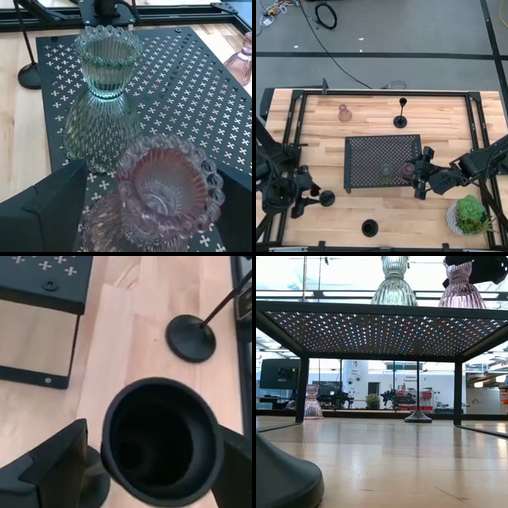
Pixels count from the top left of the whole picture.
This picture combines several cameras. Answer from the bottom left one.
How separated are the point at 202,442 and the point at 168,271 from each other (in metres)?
0.36

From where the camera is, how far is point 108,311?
335mm

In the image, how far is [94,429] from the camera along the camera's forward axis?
10.71 inches

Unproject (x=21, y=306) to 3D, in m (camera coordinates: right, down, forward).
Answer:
(-0.119, -0.087, 0.303)

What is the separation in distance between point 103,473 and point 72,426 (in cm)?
17.0

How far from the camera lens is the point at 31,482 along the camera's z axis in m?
0.06

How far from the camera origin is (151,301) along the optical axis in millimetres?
363

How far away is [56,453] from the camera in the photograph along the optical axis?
0.244 ft

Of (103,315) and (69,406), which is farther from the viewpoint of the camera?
(103,315)

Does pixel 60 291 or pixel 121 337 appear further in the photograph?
pixel 121 337

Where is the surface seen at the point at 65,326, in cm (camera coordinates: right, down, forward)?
(-7.0, -6.4, 30.9)

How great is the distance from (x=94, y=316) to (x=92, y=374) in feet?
0.26

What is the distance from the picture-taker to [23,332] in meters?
0.29

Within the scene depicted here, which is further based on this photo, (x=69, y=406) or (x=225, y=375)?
(x=225, y=375)

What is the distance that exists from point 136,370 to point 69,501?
0.24 m

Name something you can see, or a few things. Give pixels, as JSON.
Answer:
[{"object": "black holder", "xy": [159, 441]}]

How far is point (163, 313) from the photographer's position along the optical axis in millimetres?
360

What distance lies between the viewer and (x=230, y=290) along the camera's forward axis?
1.376 ft
